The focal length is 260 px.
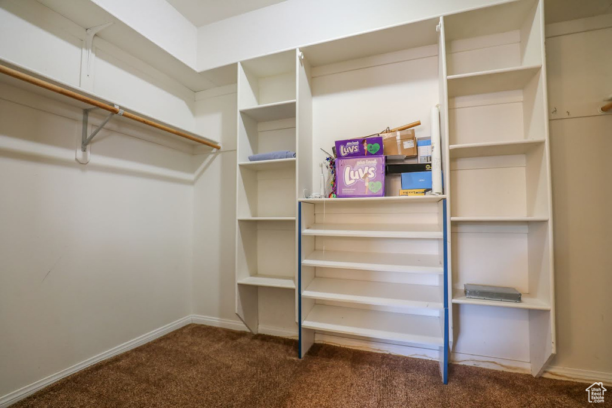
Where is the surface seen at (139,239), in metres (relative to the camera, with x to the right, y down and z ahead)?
(-1.29, 0.28, 2.01)

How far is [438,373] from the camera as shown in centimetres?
160

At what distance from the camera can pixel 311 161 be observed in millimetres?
2080

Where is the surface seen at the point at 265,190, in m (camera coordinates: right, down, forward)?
(-0.35, -0.12, 2.24)

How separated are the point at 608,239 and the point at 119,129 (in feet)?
10.6

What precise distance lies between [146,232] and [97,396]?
1.06 metres

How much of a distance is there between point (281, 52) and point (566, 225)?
2176mm

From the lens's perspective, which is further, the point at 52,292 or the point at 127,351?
the point at 127,351

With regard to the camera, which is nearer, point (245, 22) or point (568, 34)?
point (568, 34)

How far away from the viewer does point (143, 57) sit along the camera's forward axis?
79.0 inches

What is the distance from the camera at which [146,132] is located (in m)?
2.04

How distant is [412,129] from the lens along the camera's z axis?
176cm

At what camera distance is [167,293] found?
2.21 m

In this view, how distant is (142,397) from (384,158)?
6.42ft

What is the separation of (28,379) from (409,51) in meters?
3.08

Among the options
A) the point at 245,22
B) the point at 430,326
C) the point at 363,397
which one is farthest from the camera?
the point at 245,22

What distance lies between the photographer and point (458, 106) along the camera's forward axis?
1757mm

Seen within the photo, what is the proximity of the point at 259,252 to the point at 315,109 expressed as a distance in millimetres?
1296

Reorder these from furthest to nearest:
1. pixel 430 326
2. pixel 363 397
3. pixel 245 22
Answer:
pixel 245 22 → pixel 430 326 → pixel 363 397

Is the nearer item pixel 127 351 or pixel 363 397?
pixel 363 397

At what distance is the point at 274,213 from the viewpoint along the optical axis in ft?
7.23

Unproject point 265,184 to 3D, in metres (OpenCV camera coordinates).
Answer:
(-0.35, -0.17, 2.24)

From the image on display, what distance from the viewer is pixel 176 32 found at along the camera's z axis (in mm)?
2033
